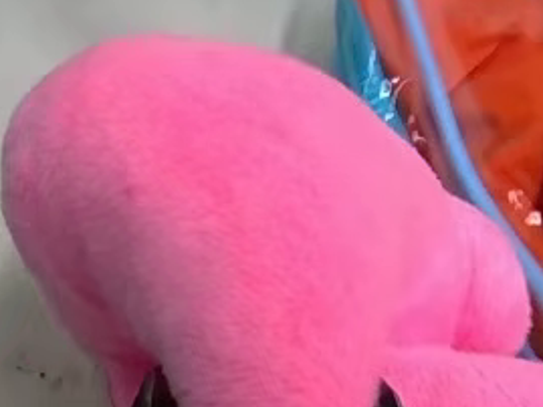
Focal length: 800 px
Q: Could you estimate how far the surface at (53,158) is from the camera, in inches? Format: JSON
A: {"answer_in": 3.2}
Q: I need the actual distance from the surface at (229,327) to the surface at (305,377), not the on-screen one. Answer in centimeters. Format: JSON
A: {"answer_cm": 0.8}
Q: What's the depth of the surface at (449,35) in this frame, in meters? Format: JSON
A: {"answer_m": 0.205}
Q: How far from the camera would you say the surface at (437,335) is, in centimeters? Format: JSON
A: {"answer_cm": 10.2}
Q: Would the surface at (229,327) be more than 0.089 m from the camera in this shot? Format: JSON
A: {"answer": false}
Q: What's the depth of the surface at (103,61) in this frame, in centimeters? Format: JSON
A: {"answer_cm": 8.9}
